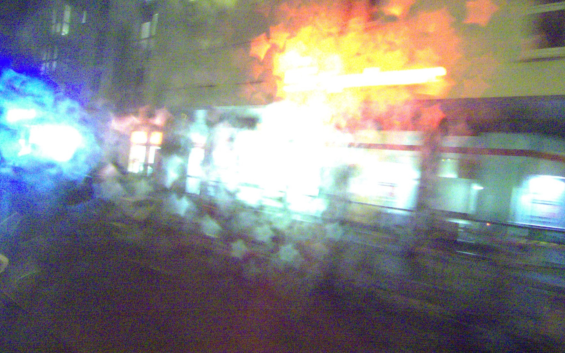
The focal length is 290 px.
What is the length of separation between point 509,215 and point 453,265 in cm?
203

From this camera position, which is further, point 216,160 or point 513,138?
point 216,160

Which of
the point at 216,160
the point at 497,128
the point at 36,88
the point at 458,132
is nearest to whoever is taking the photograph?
the point at 497,128

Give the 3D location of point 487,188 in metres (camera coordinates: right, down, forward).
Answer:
(4.85, 0.27, 6.93)

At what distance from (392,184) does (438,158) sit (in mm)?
1323

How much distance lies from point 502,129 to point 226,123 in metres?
8.52

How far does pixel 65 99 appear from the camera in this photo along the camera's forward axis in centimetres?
2234

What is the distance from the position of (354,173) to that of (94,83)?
60.7 feet

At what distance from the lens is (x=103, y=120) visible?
17.8 m

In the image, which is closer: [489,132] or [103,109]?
[489,132]

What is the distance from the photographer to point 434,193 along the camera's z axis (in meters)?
7.46

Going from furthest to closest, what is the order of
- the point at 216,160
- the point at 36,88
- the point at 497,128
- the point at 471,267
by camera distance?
the point at 36,88 → the point at 216,160 → the point at 497,128 → the point at 471,267

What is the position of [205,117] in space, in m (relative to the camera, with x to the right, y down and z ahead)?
(-2.98, -2.18, 11.42)

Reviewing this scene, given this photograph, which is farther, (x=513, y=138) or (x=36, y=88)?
(x=36, y=88)

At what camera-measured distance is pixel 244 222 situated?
4967mm

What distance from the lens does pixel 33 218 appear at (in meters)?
6.52

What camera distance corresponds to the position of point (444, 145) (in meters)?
7.61

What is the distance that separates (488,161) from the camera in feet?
23.2

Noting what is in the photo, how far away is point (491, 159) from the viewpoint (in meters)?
7.07

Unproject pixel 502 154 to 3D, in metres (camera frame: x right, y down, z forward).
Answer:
(5.09, -0.49, 6.78)

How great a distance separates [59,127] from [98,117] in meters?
7.28

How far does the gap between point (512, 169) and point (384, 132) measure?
3151mm

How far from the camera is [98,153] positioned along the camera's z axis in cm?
1777
